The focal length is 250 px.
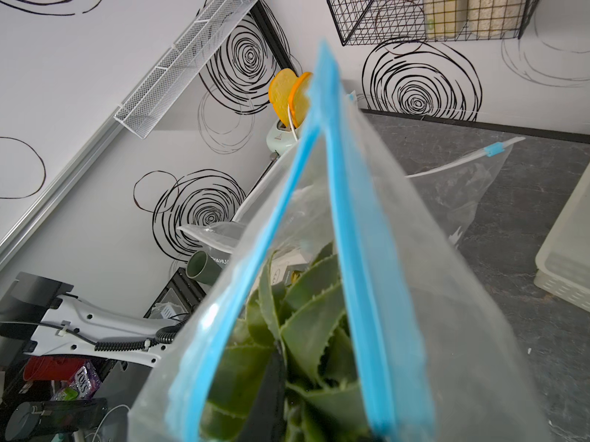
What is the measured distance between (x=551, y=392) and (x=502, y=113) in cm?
51.2

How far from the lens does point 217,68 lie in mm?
729

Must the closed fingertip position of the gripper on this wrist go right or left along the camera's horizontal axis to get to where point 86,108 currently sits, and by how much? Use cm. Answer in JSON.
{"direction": "left", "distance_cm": 46.9}

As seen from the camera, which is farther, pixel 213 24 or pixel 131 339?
pixel 213 24

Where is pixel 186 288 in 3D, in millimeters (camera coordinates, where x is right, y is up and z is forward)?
(-341, -199, 802)

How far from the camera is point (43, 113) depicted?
0.54m

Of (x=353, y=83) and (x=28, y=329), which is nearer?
(x=28, y=329)

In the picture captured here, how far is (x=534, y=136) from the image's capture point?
488 millimetres

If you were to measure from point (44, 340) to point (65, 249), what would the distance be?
1.456 ft

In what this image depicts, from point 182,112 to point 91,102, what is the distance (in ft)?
0.65

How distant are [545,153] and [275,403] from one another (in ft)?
2.19

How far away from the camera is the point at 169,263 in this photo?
83.2 centimetres

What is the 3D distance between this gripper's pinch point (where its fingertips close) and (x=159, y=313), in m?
0.86

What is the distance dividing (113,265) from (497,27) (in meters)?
0.94

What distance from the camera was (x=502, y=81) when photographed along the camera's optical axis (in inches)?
19.33

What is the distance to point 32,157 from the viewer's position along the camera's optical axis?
0.55 metres

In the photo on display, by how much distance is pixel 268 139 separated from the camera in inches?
25.90

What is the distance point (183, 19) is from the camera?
25.01 inches

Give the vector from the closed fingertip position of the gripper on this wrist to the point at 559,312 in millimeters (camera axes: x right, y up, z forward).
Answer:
(404, -82, 266)

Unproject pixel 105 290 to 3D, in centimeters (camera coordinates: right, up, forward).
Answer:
(-53.8, -18.5, 73.3)

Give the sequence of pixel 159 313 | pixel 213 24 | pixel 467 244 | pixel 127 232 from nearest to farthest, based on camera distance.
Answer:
1. pixel 467 244
2. pixel 213 24
3. pixel 127 232
4. pixel 159 313

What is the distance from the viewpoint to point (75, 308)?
1.048ft

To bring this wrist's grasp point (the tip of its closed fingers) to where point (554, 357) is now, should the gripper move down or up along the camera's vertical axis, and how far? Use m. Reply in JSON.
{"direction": "down", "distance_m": 0.136}

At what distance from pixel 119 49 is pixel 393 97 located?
69.0 cm

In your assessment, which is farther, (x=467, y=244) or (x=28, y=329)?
(x=467, y=244)

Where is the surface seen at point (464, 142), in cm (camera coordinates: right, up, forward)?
(40.0, 17.2, 55.9)

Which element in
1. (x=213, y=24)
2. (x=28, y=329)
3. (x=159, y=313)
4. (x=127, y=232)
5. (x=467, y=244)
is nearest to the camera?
(x=28, y=329)
